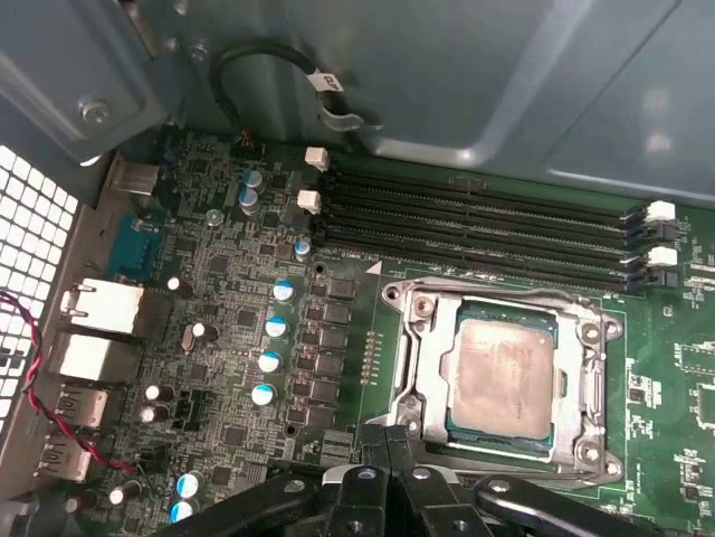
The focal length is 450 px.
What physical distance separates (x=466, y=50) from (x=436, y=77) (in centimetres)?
1.6

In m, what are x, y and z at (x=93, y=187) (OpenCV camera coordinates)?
(-0.096, -0.031, 0.161)

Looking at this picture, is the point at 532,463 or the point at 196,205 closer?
the point at 532,463

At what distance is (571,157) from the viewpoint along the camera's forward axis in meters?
0.18

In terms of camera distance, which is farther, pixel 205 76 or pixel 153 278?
pixel 153 278

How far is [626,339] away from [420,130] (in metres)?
0.12

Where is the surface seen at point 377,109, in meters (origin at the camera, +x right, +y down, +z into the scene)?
(0.009, -0.067, 0.181)

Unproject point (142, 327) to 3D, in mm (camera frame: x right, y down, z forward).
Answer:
(-77, 19, 160)

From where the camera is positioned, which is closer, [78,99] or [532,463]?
[78,99]

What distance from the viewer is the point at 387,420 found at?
17.4 cm

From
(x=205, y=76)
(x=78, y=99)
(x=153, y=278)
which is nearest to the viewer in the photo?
(x=78, y=99)

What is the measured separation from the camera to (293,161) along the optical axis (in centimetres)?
20.3

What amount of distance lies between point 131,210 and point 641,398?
0.23m

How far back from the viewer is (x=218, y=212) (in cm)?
19.2

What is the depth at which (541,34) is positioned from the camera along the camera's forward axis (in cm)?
13.2

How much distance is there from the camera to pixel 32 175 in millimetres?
132

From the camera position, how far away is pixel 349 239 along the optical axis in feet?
0.63

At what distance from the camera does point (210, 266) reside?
0.19m

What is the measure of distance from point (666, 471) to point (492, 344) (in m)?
0.09

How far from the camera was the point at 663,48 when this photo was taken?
128mm

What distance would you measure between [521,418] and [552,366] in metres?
0.03

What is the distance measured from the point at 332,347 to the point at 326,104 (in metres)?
0.10

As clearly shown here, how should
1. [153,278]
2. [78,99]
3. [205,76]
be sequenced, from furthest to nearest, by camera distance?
[153,278] → [205,76] → [78,99]
